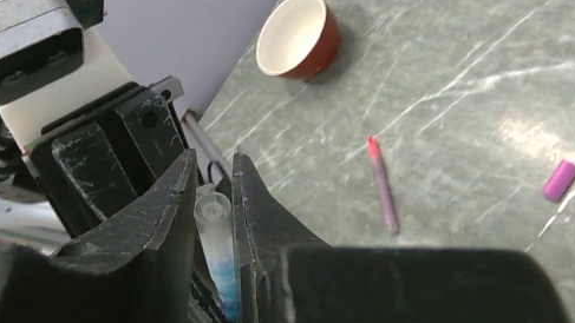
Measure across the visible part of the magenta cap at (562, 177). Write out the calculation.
Actual span ≈ 3.2 cm
Edge pixels: (548, 199), (572, 164)
Apparent span = √((572 − 548)² + (199 − 164)²) = 42 px
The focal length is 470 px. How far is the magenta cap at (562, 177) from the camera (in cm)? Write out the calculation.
Depth = focal length × actual span / apparent span = 470 × 3.2 / 42 = 35.8 cm
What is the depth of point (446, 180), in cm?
42.2
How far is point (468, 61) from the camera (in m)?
0.45
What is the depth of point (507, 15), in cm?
44.0
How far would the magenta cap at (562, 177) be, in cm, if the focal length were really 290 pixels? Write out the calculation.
Depth = focal length × actual span / apparent span = 290 × 3.2 / 42 = 22.1 cm
